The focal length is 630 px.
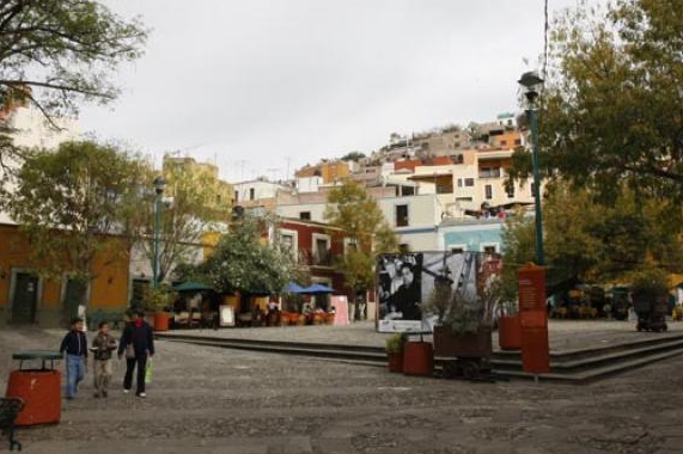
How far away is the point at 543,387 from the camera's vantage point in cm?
1162

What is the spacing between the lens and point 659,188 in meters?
14.4

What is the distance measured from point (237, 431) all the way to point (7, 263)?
79.2 ft

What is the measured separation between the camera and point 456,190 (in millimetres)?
68755

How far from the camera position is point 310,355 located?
18.3 m

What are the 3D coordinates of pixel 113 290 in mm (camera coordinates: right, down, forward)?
(-10969, 3063, 31331)

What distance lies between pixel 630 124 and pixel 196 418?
995 centimetres

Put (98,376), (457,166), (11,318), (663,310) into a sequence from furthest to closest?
(457,166) > (11,318) > (663,310) > (98,376)

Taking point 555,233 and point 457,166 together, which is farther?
point 457,166

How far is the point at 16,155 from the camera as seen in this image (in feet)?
48.4

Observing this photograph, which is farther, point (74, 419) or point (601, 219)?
point (601, 219)

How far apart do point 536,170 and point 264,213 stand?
26.2 meters

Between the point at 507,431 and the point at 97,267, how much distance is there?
1017 inches

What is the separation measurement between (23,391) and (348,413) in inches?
170

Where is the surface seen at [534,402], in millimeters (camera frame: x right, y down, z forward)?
(3059, 2775, 9996)

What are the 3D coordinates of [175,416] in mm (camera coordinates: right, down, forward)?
(-2373, 2715, 9343)

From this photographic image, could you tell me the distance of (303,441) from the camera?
7.57 m

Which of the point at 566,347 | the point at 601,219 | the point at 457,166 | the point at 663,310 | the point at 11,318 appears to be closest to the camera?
the point at 566,347

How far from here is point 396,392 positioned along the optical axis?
443 inches

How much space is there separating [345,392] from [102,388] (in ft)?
14.0

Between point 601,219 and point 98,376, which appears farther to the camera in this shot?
point 601,219

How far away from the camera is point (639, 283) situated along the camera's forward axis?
26.1 meters

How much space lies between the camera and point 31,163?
14761mm
